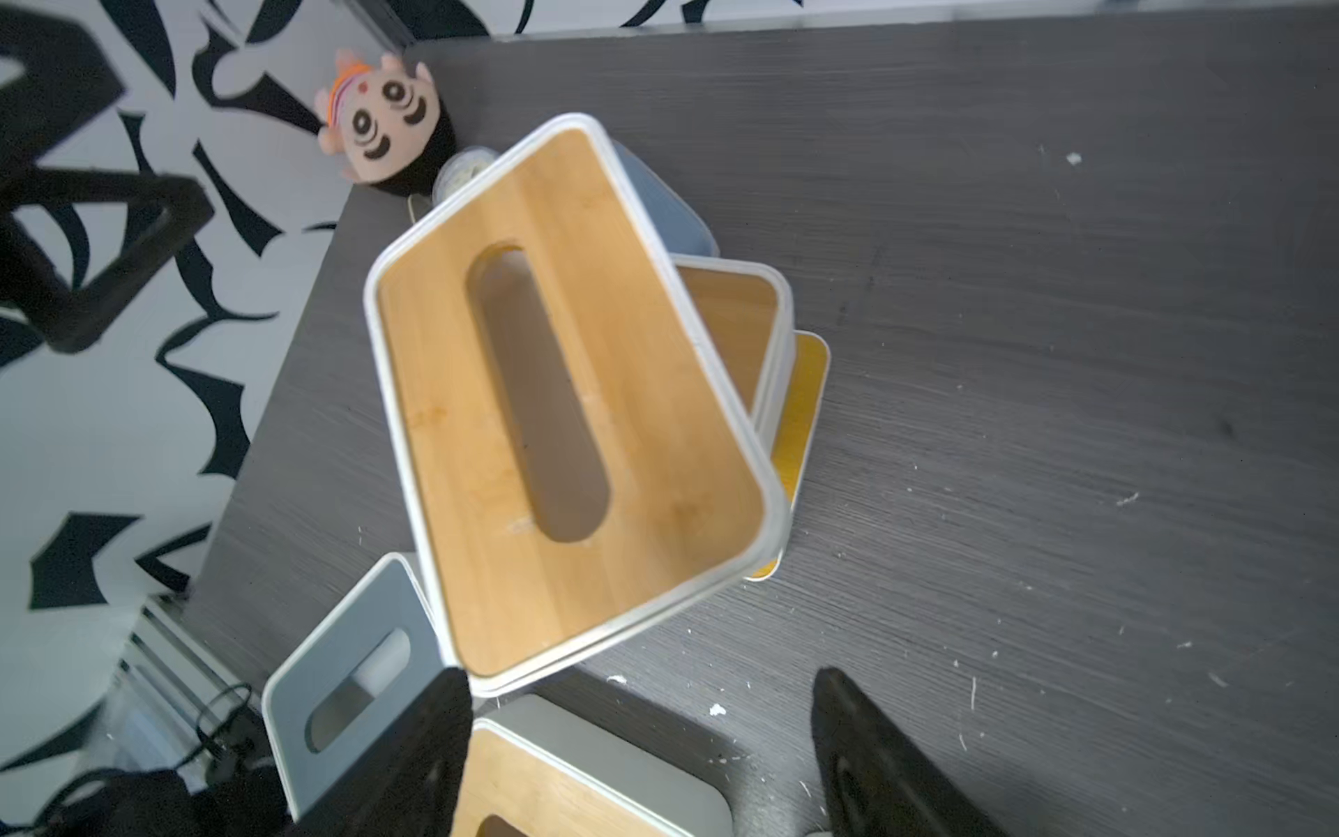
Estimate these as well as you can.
The horizontal direction the plush doll must move in the image to reach the bamboo-lidded box located at (597, 498) is right.
Toward the bamboo-lidded box located at (597, 498), the plush doll must move in the image in this vertical direction: down.
Along the camera's depth axis, the bamboo-lidded box located at (597, 498) relative to the plush doll is closer.
